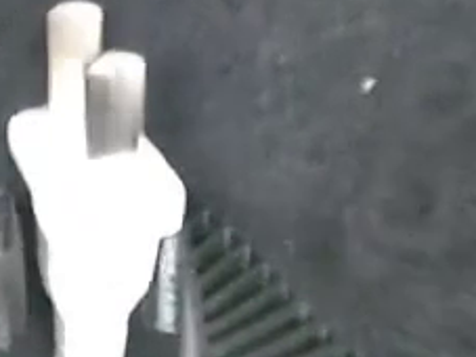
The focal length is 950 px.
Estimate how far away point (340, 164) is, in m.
0.122
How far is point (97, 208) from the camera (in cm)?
10.9
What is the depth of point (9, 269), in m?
0.112
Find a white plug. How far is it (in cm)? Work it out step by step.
Position in the image: (107, 198)
Edges: (36, 219), (184, 191)
Apparent size = √((184 - 36)² + (219 - 191)²) = 151 px
Physical size ≈ 1.8 cm
Depth = focal length · physical size / apparent size = 950 · 1.8 / 151 = 11.3 cm
